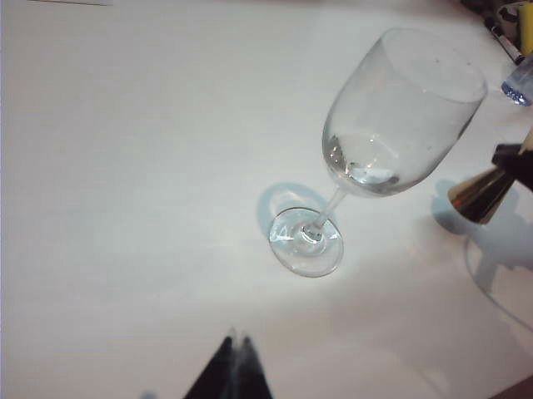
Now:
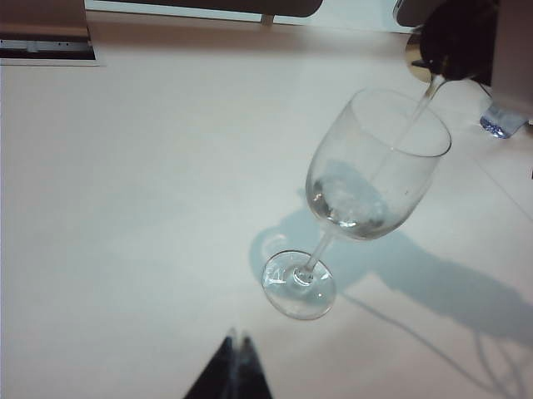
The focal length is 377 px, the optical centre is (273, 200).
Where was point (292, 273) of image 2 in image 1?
[300, 229]
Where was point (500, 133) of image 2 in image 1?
[521, 100]
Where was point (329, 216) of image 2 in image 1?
[344, 170]
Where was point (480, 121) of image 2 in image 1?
[502, 87]
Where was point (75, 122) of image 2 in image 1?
[78, 63]
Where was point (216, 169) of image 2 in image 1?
[225, 121]
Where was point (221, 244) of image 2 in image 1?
[228, 198]
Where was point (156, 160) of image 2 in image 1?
[163, 108]
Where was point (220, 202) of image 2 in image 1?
[228, 155]
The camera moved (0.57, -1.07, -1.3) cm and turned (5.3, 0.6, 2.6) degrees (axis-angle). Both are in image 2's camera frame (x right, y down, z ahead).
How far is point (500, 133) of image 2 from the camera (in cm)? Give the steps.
In image 1: (521, 100)
Lens distortion: small
Corrected for the turn = (521, 100) rotated by (-5.3, -0.6, -2.6) degrees = (506, 126)
Shift in y = 126 - 133 = -7 px, too small to triangulate
Depth by eye: about 67.2 cm
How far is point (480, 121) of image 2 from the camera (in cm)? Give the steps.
In image 1: (502, 87)
Lens distortion: small
Corrected for the turn = (502, 87) rotated by (-5.3, -0.6, -2.6) degrees = (487, 115)
Shift in x = 487 - 480 = 7 px, too small to triangulate
Depth by eye: about 69.1 cm
